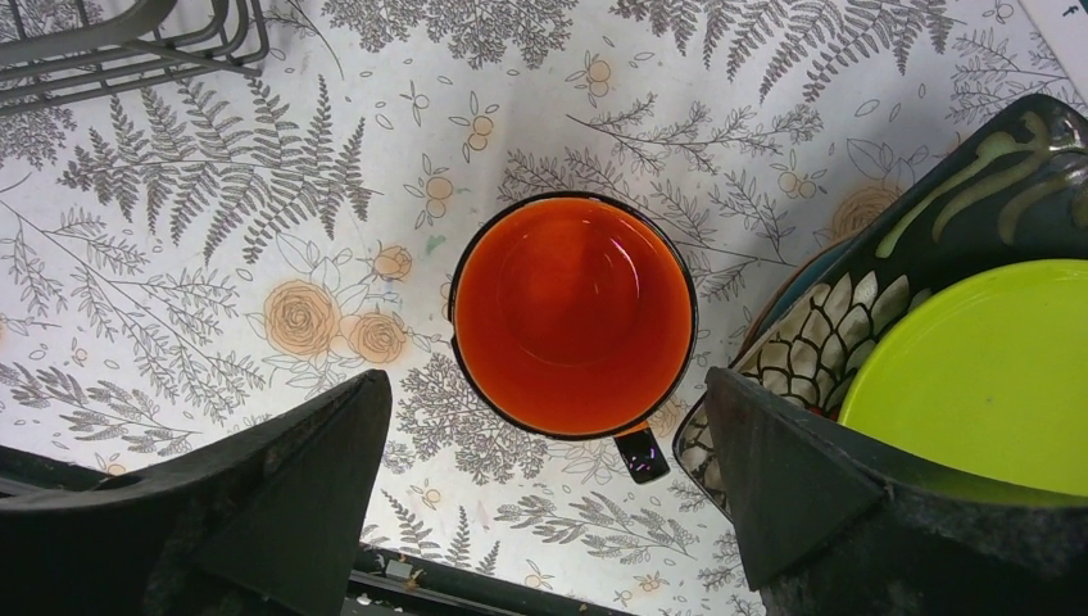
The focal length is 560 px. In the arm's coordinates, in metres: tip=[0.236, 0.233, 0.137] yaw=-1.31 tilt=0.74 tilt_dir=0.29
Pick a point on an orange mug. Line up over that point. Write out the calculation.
Orange mug: at (572, 289)
Going straight down, the gripper lands at: (557, 318)
Offset right in the image ≈ 0.008 m
Offset up in the image ≈ 0.014 m
Image right, in the arm's axes = (cos(yaw), sin(yaw)) = (cos(-1.31), sin(-1.31)) = (0.258, -0.966)
Image up, in the arm's axes = (-sin(yaw), cos(yaw)) = (0.966, 0.258)
Move = offset right * image right + offset up * image up = 0.008 * (0.258, -0.966) + 0.014 * (0.966, 0.258) = (0.016, -0.004) m
New position = tip + move = (0.236, 0.233) + (0.016, -0.004) = (0.252, 0.229) m
Distance to move = sqrt(0.016^2 + (-0.004)^2) = 0.016 m
Lined up already (within 0.02 m)? 0.016 < 0.02, so yes
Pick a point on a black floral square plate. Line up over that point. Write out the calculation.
Black floral square plate: at (991, 212)
Going straight down, the gripper lands at: (557, 318)
Offset right in the image ≈ 0.167 m
Offset up in the image ≈ 0.048 m
Image right, in the arm's axes = (cos(yaw), sin(yaw)) = (cos(-1.31), sin(-1.31)) = (0.258, -0.966)
Image up, in the arm's axes = (-sin(yaw), cos(yaw)) = (0.966, 0.258)
Move = offset right * image right + offset up * image up = 0.167 * (0.258, -0.966) + 0.048 * (0.966, 0.258) = (0.089, -0.149) m
New position = tip + move = (0.236, 0.233) + (0.089, -0.149) = (0.325, 0.084) m
Distance to move = sqrt(0.089^2 + (-0.149)^2) = 0.174 m
Lined up already (within 0.02 m)? 0.174 >= 0.02, so no
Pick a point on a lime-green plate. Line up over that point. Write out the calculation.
Lime-green plate: at (969, 392)
Going straight down, the gripper lands at: (557, 318)
Offset right in the image ≈ 0.164 m
Offset up in the image ≈ -0.022 m
Image right, in the arm's axes = (cos(yaw), sin(yaw)) = (cos(-1.31), sin(-1.31)) = (0.258, -0.966)
Image up, in the arm's axes = (-sin(yaw), cos(yaw)) = (0.966, 0.258)
Move = offset right * image right + offset up * image up = 0.164 * (0.258, -0.966) + (-0.022) * (0.966, 0.258) = (0.021, -0.164) m
New position = tip + move = (0.236, 0.233) + (0.021, -0.164) = (0.257, 0.069) m
Distance to move = sqrt(0.021^2 + (-0.164)^2) = 0.165 m
Lined up already (within 0.02 m)? 0.165 >= 0.02, so no
